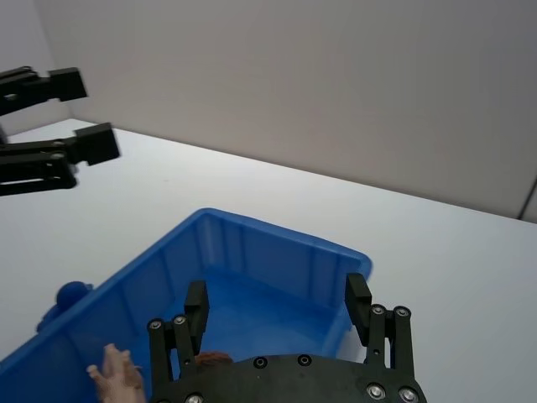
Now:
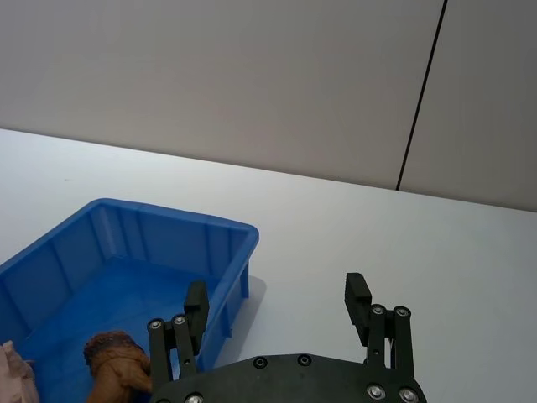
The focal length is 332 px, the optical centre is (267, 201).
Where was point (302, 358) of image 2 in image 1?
on the gripper
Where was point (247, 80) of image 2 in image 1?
[352, 89]
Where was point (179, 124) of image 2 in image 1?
[274, 132]
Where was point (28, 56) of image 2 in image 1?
[141, 62]
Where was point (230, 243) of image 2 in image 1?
[337, 270]
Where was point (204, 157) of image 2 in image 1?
[296, 166]
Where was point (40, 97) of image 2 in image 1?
[147, 100]
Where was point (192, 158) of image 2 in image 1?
[284, 166]
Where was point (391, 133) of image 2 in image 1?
[520, 155]
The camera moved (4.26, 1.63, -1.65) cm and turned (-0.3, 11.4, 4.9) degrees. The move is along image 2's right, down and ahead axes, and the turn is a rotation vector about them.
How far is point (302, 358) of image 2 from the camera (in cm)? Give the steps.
In image 1: it moves with the camera, so can't triangulate
Estimated depth: about 11.3 cm
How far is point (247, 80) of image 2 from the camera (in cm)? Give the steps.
In image 1: (352, 89)
Lens distortion: small
Without the rotation = (352, 89) rotated by (0.3, -11.4, -4.9) degrees = (275, 86)
Disparity in x = 275 - 247 = 28 px
Pixels from centre = 275 - 267 = 8 px
Depth = (focal length * move right - pixels from centre * move ahead) / disparity = (332 * 4.26 - 8 * (-1.65)) / 28 = (1414.32 - (-13.2)) / 28 = 1427.52 / 28 = 51.0 cm
